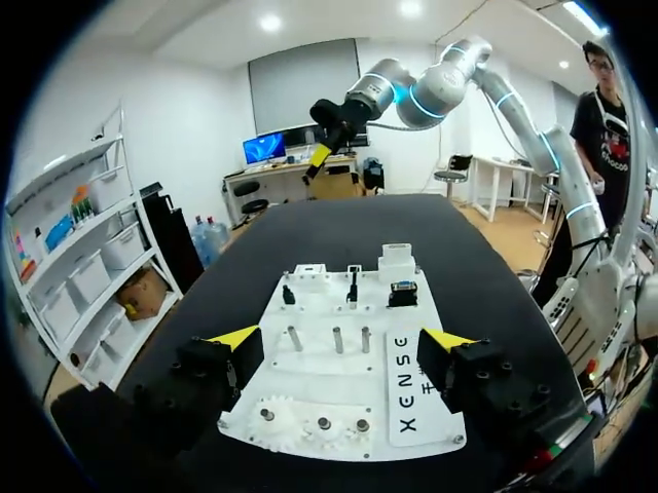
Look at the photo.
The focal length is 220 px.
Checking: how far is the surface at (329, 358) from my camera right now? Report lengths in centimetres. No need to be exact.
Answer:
22 cm
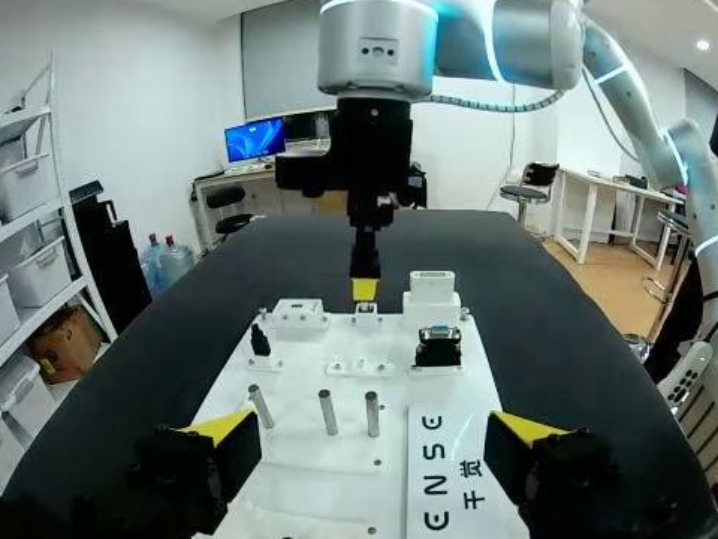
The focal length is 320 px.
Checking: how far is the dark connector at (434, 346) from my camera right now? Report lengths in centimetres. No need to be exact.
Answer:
25 cm
